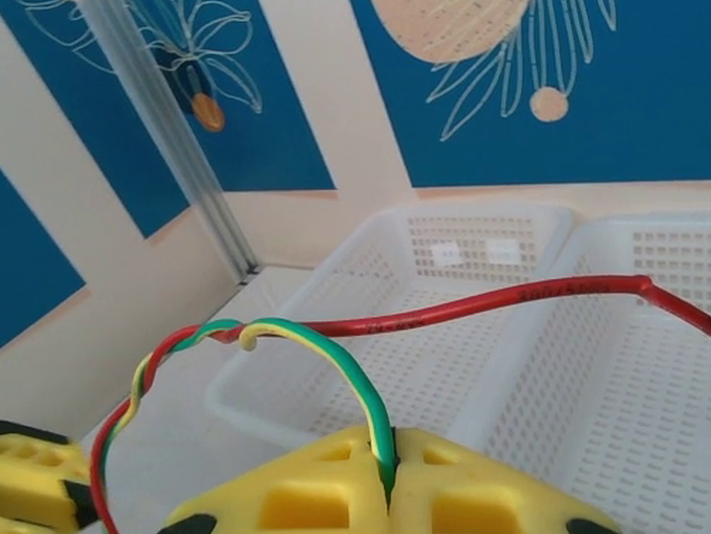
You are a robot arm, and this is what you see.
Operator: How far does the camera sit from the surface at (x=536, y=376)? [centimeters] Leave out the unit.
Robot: 44
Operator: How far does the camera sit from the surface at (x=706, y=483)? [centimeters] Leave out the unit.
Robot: 39
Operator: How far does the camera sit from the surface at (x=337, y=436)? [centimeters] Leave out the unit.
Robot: 8
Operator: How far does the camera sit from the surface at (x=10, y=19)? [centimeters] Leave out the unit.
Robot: 70
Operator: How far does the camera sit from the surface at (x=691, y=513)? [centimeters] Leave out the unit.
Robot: 38
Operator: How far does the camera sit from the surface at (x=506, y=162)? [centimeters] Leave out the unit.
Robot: 59
